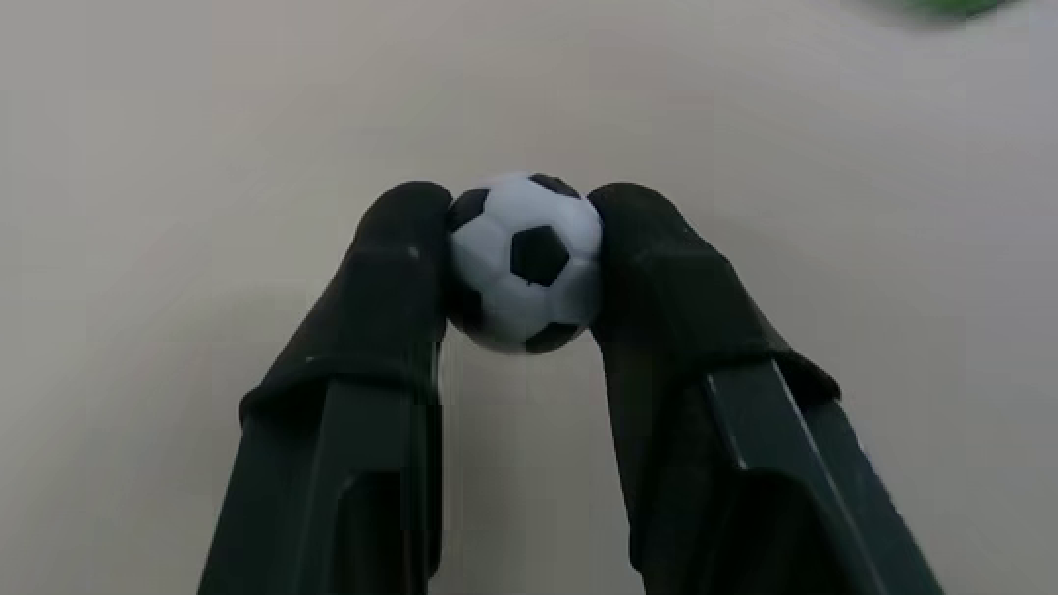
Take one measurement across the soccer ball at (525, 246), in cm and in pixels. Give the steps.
Physical span ~ 2.0 cm
Edges: (525, 175), (525, 352)
Apparent span = 352 - 175 = 177 px
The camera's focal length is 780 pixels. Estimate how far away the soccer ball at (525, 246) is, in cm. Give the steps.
Distance from the camera = focal length * physical span / apparent span = 780 * 2.0 / 177 = 8.8 cm
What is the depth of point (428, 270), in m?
0.075
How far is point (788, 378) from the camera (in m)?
0.065
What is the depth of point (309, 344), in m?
0.066
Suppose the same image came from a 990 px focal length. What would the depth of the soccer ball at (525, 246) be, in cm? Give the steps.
Distance from the camera = focal length * physical span / apparent span = 990 * 2.0 / 177 = 11.2 cm
